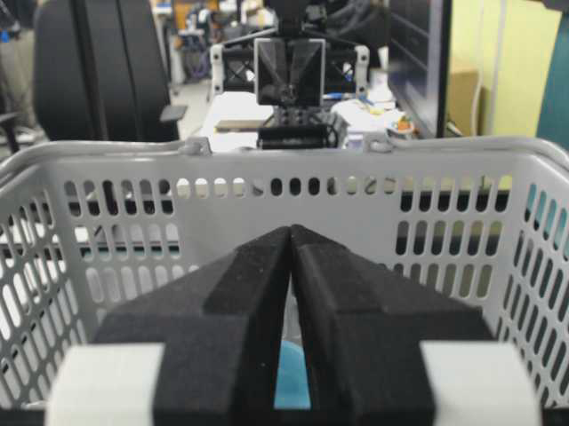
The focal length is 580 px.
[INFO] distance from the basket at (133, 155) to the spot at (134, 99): 1348 millimetres
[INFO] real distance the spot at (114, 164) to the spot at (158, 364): 328 millimetres
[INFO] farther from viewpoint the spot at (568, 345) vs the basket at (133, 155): the basket at (133, 155)
